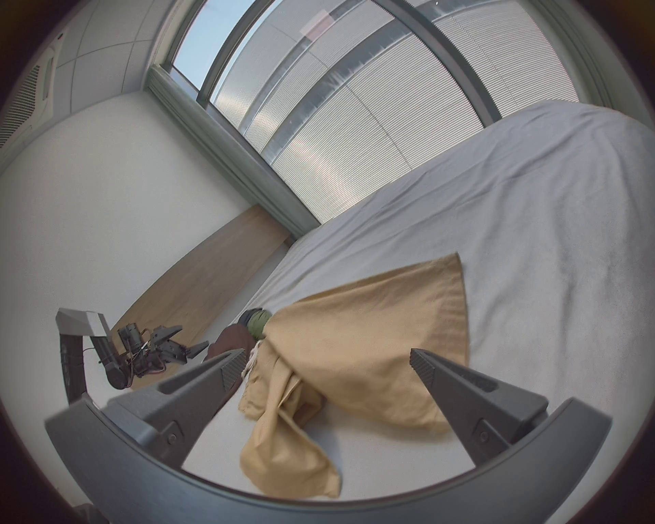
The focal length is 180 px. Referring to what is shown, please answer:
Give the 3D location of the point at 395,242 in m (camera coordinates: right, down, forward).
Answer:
(0.161, -0.048, 0.397)

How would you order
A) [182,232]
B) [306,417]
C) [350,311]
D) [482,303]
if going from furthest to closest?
[182,232]
[350,311]
[306,417]
[482,303]

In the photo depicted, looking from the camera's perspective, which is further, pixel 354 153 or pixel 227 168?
pixel 227 168

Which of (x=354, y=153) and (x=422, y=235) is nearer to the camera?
(x=422, y=235)

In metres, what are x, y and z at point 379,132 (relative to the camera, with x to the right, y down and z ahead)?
(0.314, -0.785, 0.886)

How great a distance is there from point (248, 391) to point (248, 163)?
1.38m

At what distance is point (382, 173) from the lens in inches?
41.25

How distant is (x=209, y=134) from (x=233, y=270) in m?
1.10

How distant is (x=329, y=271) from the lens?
0.54m

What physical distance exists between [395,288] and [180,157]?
5.858ft

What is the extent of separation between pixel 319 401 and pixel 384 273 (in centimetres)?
23.7

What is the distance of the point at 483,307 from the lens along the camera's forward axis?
0.15 m

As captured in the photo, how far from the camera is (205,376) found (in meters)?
0.05

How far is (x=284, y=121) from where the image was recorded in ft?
3.35

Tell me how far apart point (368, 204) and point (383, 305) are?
0.69 metres

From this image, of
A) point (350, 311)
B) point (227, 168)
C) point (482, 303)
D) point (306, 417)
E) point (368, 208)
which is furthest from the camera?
point (227, 168)

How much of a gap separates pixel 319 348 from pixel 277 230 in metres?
1.31

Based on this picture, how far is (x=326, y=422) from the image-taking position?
182 millimetres

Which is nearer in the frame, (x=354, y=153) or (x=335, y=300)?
(x=335, y=300)

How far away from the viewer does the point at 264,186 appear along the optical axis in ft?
4.03

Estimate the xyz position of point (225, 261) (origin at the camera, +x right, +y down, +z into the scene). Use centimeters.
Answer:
(-65.9, -0.7, 104.8)

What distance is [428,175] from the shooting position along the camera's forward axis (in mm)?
579

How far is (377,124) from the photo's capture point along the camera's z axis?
0.86m
